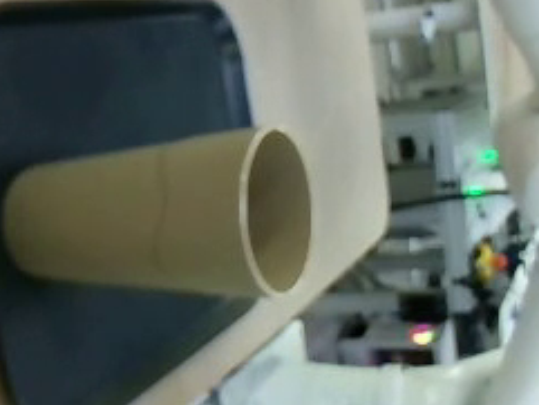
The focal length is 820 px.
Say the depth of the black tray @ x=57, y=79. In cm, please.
roughly 50.0 cm
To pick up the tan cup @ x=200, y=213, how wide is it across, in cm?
roughly 7.0 cm
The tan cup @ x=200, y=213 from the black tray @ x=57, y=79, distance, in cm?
roughly 17.5 cm
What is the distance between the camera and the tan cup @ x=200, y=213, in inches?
roughly 14.7 in
